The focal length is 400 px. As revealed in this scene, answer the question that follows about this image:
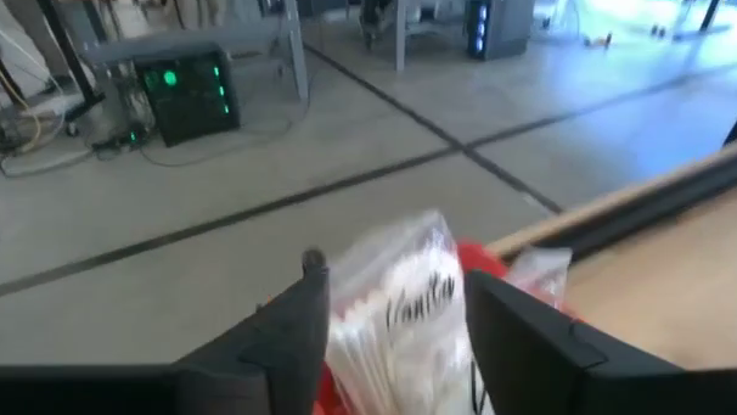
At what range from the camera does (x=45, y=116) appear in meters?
2.631

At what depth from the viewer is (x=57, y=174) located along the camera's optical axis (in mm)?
2214

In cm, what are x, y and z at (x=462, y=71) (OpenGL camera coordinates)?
(78.0, 112.7, -327.4)

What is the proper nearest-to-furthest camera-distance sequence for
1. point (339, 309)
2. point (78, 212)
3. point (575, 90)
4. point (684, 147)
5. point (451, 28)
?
point (339, 309) < point (78, 212) < point (684, 147) < point (575, 90) < point (451, 28)

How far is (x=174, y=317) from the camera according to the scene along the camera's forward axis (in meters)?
1.349

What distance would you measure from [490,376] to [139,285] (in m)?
1.681

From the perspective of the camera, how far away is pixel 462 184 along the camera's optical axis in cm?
191.6

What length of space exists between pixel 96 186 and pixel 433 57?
285.1 cm

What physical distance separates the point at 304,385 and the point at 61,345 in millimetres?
1629

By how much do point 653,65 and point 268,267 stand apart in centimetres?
338.3

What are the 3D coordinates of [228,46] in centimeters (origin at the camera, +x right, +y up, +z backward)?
(-91.6, 104.7, -257.1)

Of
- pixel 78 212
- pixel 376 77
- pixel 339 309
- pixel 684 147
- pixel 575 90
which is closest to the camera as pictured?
pixel 339 309

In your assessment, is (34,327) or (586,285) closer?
(586,285)

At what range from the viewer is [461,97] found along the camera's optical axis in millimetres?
2812

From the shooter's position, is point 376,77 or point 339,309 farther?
point 376,77

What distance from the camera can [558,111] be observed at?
2.544 meters

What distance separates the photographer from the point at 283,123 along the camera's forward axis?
8.576 ft

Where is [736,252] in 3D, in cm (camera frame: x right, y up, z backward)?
(25.8, -3.2, -27.3)

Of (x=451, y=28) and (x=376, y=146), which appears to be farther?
(x=451, y=28)

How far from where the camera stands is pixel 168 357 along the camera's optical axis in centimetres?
122.4

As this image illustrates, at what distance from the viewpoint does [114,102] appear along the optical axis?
255.2 cm

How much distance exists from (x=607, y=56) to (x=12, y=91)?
455.8 centimetres

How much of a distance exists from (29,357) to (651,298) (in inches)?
66.20
